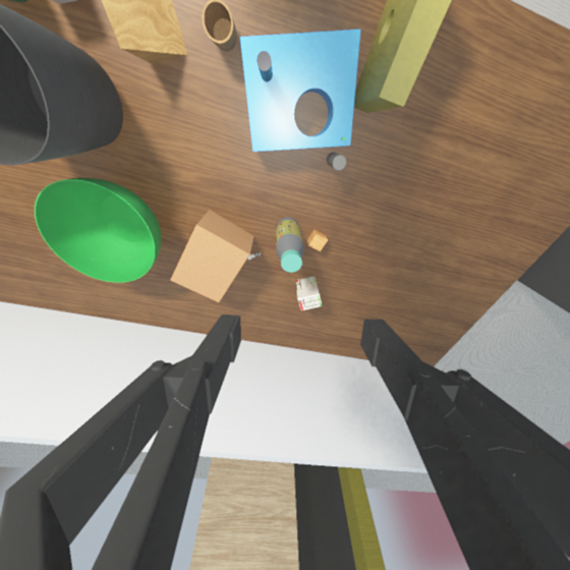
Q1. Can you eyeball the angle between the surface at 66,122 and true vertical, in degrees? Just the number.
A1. 1

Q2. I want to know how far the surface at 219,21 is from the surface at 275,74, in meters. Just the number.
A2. 0.098

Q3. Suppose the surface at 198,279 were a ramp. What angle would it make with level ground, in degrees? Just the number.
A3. 0

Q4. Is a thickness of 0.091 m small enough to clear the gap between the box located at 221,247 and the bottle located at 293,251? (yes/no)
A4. no

